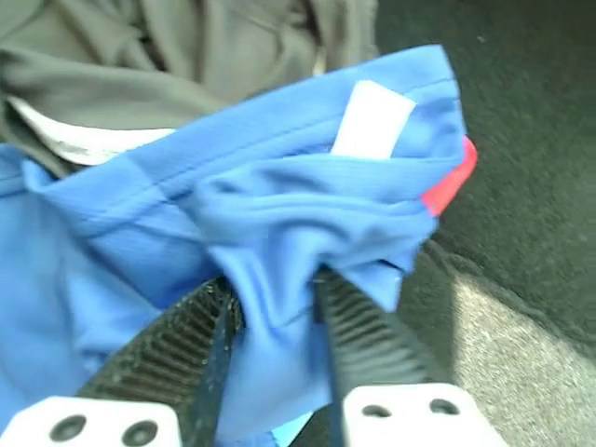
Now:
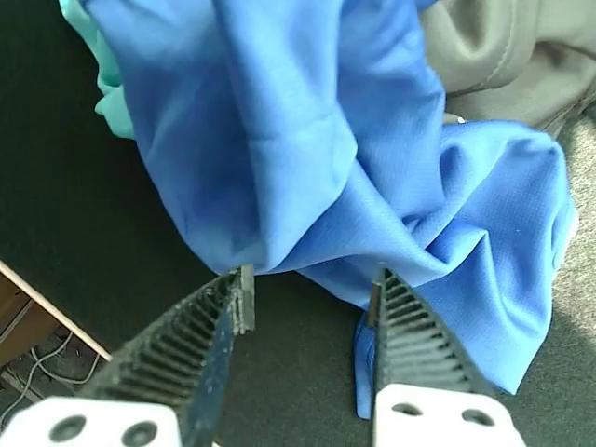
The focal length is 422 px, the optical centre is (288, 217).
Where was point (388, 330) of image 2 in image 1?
on the gripper
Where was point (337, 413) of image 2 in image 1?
out of view
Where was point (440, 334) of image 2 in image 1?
on the gripper
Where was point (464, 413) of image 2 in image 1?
on the gripper
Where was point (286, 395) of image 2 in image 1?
out of view
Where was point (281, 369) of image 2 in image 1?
out of view
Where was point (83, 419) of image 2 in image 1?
on the gripper
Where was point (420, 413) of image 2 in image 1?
on the gripper
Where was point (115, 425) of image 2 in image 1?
on the gripper
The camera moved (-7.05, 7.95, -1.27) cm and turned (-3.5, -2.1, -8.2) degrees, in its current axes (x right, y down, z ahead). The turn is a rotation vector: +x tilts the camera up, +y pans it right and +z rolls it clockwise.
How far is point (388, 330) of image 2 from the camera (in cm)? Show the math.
Same point in image 1: it moves with the camera, so can't triangulate
Depth ≈ 10.0 cm
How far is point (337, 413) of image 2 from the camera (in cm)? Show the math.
Same point in image 1: out of view, so can't triangulate
Depth ≈ 24.5 cm
